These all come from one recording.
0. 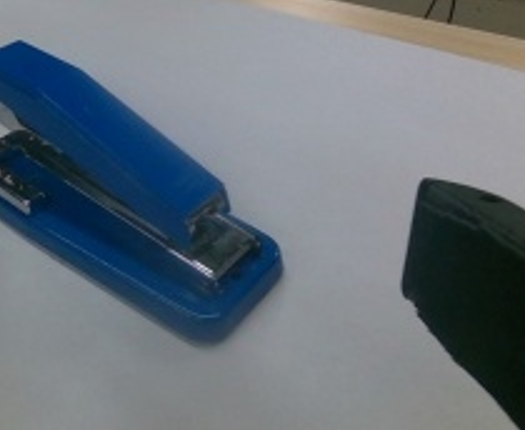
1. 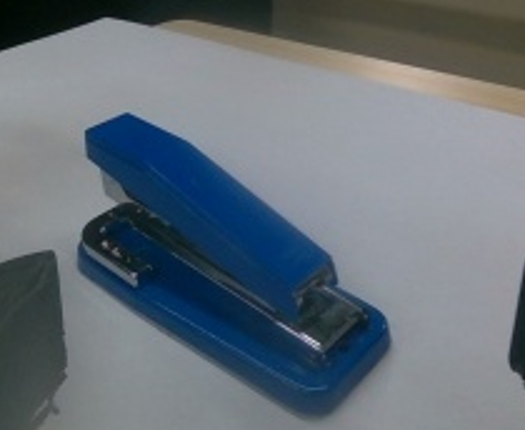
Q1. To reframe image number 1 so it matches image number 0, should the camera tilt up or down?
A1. Down

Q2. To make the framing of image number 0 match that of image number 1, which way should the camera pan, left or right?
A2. Left

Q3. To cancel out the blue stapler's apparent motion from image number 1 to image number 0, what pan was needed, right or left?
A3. Left

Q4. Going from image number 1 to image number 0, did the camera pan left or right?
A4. Right

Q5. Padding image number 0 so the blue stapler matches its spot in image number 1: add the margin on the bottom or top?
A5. Top

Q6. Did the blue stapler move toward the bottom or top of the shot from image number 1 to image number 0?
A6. Top

